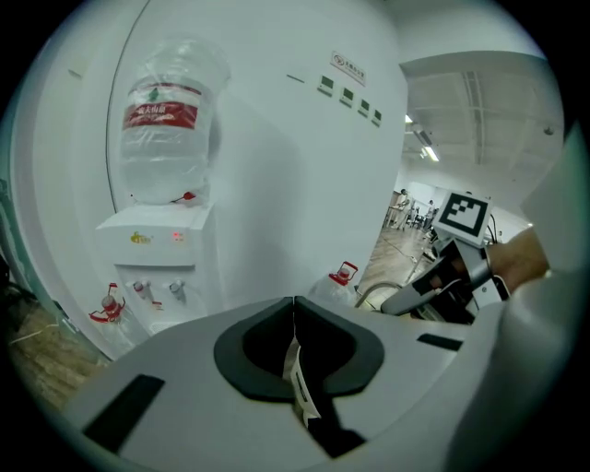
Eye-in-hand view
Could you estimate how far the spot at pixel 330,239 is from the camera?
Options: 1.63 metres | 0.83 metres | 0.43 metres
0.83 metres

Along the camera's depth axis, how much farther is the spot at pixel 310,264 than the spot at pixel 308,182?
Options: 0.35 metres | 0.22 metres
0.22 metres

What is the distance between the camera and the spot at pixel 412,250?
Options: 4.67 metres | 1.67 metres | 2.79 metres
2.79 metres

